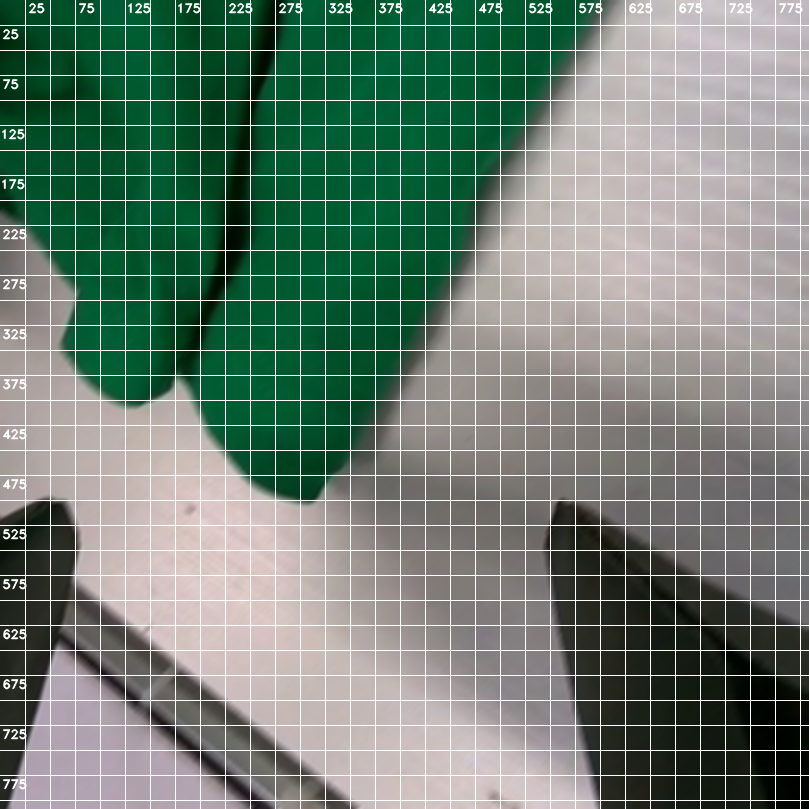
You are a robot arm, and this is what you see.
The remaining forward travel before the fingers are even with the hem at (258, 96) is 0.068 meters.
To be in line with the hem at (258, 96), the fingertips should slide 0.011 meters left.
